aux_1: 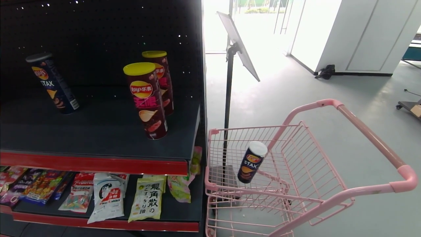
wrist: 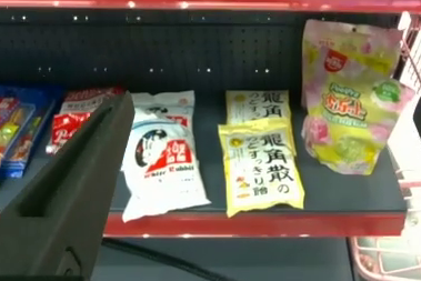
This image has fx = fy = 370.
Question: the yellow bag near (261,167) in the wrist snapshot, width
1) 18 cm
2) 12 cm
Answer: 2) 12 cm

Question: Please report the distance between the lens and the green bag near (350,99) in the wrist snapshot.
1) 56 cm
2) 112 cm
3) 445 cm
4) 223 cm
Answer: 1) 56 cm

